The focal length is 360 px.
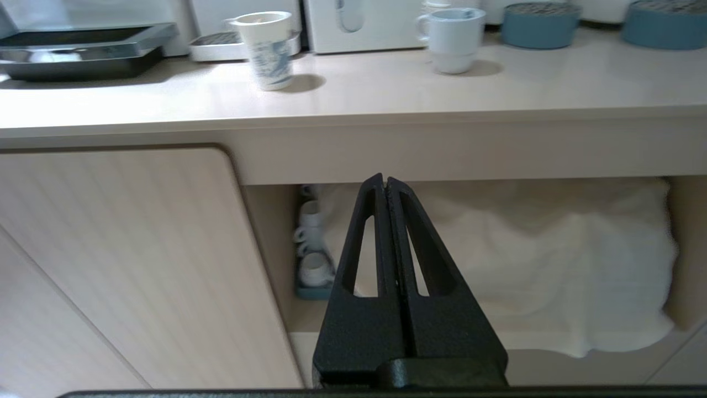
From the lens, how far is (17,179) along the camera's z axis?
52.4cm

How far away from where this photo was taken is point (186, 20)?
658mm

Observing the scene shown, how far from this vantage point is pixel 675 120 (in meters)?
0.439

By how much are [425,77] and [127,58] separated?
464mm

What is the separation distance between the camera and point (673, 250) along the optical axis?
726mm

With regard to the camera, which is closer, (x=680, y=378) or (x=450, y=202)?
(x=450, y=202)

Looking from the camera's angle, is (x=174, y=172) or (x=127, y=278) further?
(x=127, y=278)

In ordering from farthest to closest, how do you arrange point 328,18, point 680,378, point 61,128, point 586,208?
point 680,378, point 586,208, point 328,18, point 61,128

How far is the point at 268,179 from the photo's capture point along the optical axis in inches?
20.41

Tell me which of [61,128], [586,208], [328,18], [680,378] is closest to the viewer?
[61,128]

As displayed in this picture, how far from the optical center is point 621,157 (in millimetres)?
475

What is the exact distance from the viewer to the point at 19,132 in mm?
476

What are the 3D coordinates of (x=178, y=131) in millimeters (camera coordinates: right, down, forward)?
(-230, -87, 466)

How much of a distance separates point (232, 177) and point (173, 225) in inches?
5.89

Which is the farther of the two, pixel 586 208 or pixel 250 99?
pixel 586 208

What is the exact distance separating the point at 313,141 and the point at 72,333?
2.449 ft

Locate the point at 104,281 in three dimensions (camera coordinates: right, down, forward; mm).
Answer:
(-466, 153, 662)

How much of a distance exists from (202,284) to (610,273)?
78.8cm

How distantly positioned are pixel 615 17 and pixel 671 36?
12.0cm

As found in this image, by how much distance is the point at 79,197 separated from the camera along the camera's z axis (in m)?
0.537

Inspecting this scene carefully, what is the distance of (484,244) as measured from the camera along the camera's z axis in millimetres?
720

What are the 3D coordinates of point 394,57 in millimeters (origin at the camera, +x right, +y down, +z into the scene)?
(64, -237, 610)

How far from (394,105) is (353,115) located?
0.056 m
